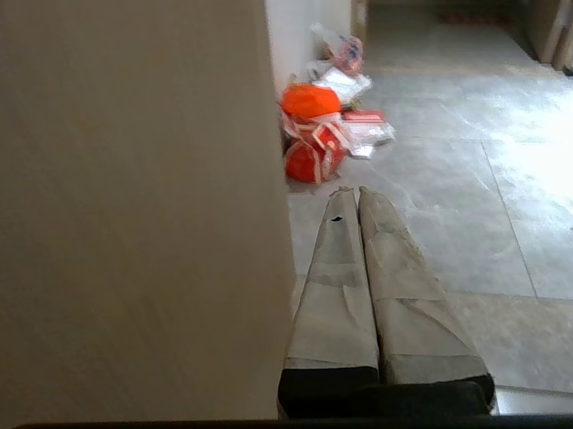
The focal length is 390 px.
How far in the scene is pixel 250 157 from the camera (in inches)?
16.99

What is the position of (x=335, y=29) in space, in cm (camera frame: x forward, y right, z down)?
(205.1, 26.0, -98.0)

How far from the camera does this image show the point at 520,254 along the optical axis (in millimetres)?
1013

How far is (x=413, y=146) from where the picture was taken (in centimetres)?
149.9

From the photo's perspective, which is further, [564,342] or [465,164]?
[465,164]

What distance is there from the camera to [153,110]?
238 mm

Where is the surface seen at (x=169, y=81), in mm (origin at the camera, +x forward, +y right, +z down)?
(255, -73, -84)

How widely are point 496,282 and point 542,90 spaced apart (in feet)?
4.640

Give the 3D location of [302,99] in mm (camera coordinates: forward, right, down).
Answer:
(1219, 52, -359)

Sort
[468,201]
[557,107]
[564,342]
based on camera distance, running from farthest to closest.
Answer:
[557,107] > [468,201] > [564,342]

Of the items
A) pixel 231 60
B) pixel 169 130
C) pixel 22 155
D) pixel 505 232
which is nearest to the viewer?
pixel 22 155

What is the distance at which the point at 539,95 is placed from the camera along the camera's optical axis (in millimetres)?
1805

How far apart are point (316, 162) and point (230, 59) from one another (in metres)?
0.947

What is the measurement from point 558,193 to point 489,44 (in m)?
1.690

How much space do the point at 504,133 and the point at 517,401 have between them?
1.178 metres

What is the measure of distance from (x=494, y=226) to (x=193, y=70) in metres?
1.080

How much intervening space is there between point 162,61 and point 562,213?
50.59 inches

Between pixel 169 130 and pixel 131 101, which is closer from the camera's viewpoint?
pixel 131 101

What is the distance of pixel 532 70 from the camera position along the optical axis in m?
2.063

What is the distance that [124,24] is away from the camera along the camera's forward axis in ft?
0.683

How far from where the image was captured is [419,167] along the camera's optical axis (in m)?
1.382

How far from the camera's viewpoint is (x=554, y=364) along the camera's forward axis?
2.500 feet

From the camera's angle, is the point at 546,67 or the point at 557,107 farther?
the point at 546,67
